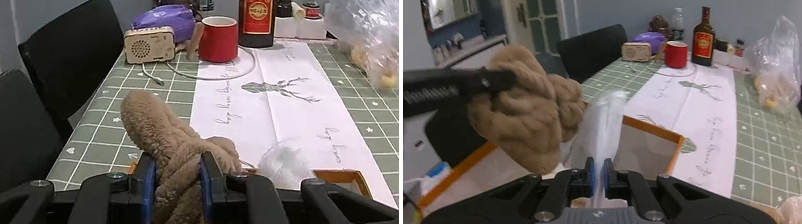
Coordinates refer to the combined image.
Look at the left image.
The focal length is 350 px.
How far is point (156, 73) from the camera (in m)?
0.741
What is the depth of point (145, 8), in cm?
104.2
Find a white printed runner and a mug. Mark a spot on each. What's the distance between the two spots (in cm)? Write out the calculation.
White printed runner: pixel (273, 102), depth: about 63.0 cm
Mug: pixel (219, 39), depth: about 76.4 cm
Offset across the image: about 15.5 cm
Depth offset = 76.4 - 63.0 = 13.4 cm
Total distance = sqrt(offset across the image^2 + depth offset^2) = sqrt(15.5^2 + 13.4^2) = 20.5 cm
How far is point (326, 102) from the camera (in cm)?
62.5
